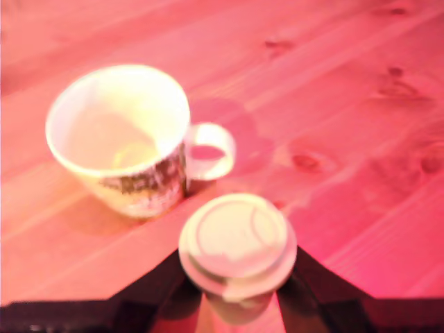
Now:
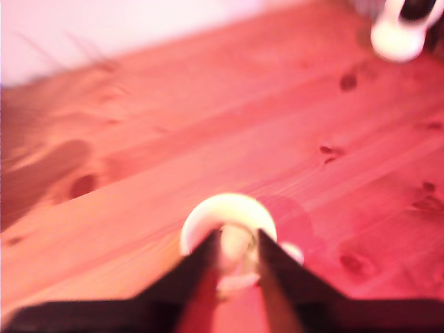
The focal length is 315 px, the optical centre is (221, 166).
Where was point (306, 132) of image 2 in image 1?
[247, 27]
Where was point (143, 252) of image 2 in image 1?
[30, 177]
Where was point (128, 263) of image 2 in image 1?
[10, 191]
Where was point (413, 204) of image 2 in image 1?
[378, 91]
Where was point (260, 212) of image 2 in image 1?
[168, 84]
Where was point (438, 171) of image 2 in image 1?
[405, 55]
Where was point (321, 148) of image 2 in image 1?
[265, 43]
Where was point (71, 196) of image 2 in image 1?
out of view
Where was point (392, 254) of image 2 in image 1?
[356, 147]
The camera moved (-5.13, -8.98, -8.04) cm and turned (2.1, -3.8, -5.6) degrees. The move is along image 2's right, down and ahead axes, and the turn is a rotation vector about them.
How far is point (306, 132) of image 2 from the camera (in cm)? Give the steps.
Match in image 1: (247, 27)
Lens distortion: small
With the camera's turn undone = (247, 27) rotated by (-2.1, 3.8, 5.6) degrees = (280, 44)
Shift in y = 44 − 132 = -88 px
Pixels from centre = 44 − 166 = -122 px
Depth = (focal length × move down − pixels from centre × move ahead) ÷ shift = (315 × (-8.98) − (-122) × (-8.04)) ÷ (-88) = (-2828.7 − 980.88) ÷ (-88) = -3809.58 ÷ (-88) = 43.3 cm
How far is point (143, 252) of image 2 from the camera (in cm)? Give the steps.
Match in image 1: (30, 177)
Lens distortion: small
With the camera's turn undone = (30, 177) rotated by (-2.1, 3.8, 5.6) degrees = (57, 171)
Shift in x = 57 − 143 = -86 px
Pixels from centre = 57 − 221 = -164 px
Depth = (focal length × move right − pixels from centre × move ahead) ÷ shift = (315 × (-5.13) − (-164) × (-8.04)) ÷ (-86) = (-1615.95 − 1318.56) ÷ (-86) = -2934.51 ÷ (-86) = 34.1 cm
